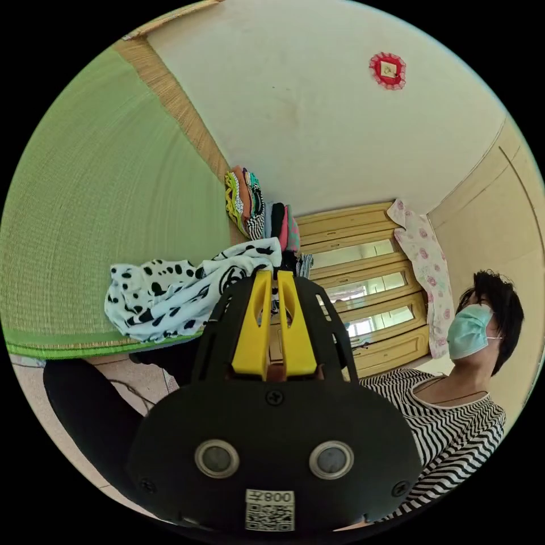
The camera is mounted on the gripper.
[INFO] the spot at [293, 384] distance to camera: 5.1cm
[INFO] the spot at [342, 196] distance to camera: 129.7cm
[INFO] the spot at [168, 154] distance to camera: 34.4cm
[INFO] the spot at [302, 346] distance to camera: 7.1cm
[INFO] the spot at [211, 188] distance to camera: 61.1cm
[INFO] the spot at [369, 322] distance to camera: 129.9cm
